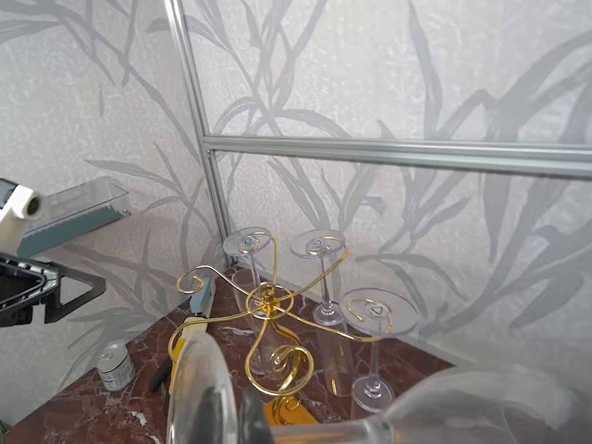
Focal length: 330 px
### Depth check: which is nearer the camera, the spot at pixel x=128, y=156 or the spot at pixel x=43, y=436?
Should be the spot at pixel x=43, y=436.

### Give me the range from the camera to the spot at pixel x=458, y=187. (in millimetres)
Roughly 604 millimetres.

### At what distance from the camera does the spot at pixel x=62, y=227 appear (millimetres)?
The spot at pixel x=62, y=227 sits about 646 millimetres away.

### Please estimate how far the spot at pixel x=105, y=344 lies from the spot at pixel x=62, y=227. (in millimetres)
Roughly 347 millimetres in a straight line.

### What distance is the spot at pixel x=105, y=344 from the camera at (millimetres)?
Roughly 812 millimetres.

